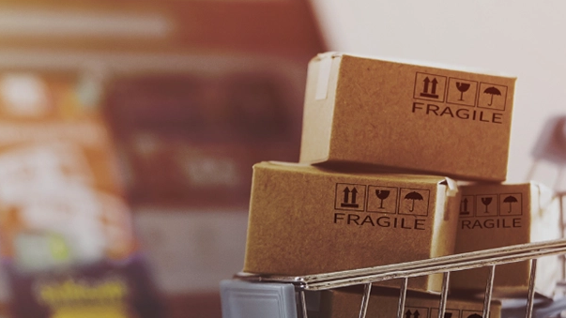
What depth does the camera see the cardboard box at (x=406, y=118) at in meters? Round it. Answer in JSON. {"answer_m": 0.46}
How far from the camera would you say the stack of boxes is in meters? Round it. Answer in JSON. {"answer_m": 0.45}
Along the viewing direction, how far away is the point at (x=418, y=135) in meters? Round it. Answer in JSON. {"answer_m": 0.47}
Along the viewing direction, how far away is the point at (x=381, y=262) in meters? Round it. Answer in JSON. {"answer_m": 0.46}
